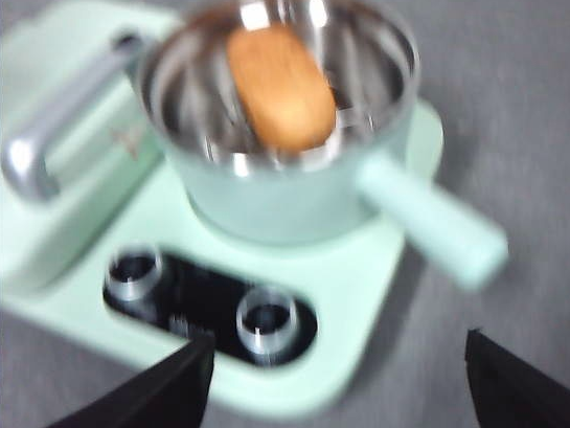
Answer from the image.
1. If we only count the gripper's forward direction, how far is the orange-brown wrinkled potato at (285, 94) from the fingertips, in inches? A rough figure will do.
7 in
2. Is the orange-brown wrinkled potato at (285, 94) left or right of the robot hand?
left
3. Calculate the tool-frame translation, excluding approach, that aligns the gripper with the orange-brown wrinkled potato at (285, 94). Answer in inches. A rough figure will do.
left: 1 in and up: 2 in
